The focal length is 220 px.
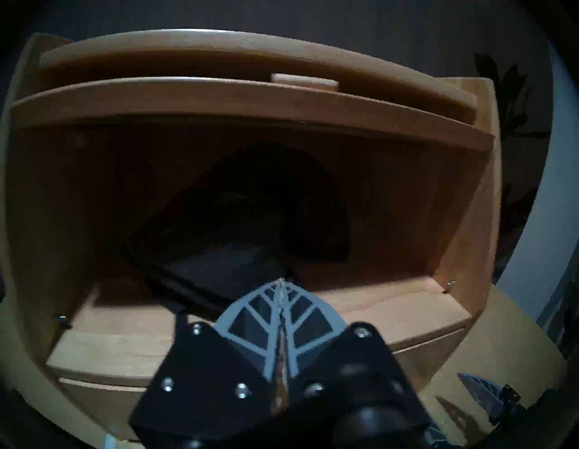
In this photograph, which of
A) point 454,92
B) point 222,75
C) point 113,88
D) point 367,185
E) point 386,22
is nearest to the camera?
point 113,88

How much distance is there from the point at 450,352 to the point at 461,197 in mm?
177

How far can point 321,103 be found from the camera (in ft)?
0.403

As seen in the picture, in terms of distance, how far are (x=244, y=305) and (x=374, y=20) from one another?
1.227 meters

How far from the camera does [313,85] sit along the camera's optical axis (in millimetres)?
128

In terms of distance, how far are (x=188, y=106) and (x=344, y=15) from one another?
1084 millimetres

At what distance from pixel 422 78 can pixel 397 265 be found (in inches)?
7.99

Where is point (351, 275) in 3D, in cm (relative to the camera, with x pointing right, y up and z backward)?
(7.2, -5.7, -24.0)

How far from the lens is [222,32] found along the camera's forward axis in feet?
0.391

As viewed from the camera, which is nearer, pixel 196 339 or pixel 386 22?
pixel 196 339

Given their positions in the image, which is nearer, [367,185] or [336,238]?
[336,238]

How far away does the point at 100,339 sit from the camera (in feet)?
0.451

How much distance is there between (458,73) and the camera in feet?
3.182

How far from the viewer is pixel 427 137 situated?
5.89 inches

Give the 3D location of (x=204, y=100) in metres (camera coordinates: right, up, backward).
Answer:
(-0.044, 0.065, -0.110)

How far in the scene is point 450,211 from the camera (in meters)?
0.225

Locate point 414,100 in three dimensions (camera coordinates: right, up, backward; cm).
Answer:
(11.6, 11.1, -18.1)

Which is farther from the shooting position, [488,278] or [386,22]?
[386,22]

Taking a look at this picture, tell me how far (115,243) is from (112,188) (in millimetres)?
68

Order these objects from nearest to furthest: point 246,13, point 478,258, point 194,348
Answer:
point 194,348 < point 478,258 < point 246,13

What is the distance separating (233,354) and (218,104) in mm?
117

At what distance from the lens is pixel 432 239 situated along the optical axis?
250 millimetres

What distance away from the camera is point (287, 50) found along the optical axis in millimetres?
131
